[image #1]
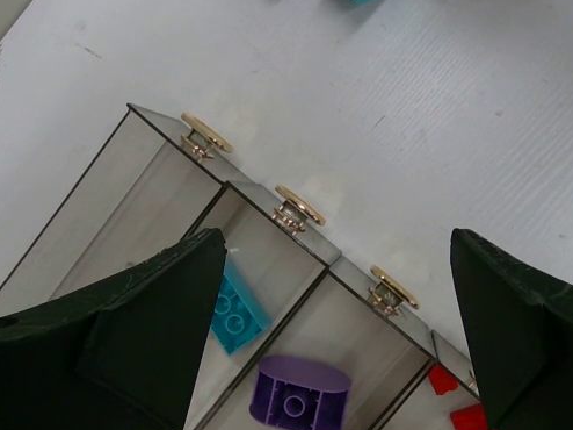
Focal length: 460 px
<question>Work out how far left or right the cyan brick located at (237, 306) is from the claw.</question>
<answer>7.2cm left</answer>
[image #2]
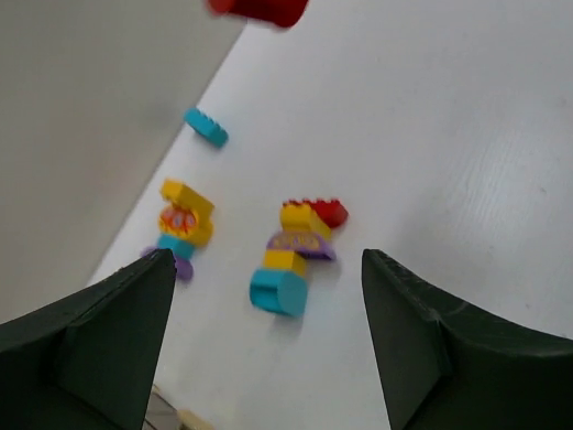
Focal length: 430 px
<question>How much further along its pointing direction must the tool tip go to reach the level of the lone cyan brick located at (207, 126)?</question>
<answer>35.6cm</answer>
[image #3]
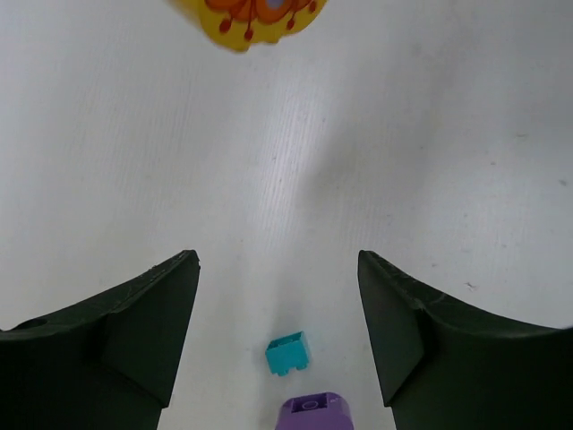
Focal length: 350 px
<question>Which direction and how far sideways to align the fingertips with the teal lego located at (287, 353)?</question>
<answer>0.5cm right</answer>
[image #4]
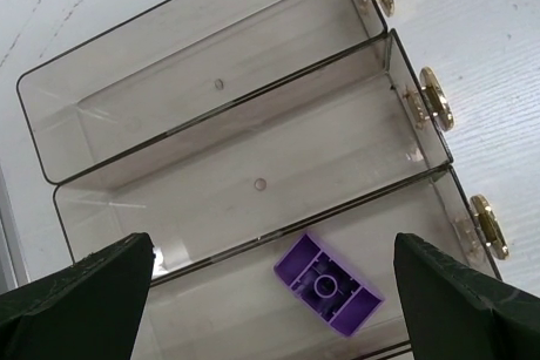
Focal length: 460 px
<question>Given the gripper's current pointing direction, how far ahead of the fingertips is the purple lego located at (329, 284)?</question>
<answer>4.7cm</answer>
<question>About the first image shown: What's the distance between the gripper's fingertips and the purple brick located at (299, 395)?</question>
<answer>17.6cm</answer>
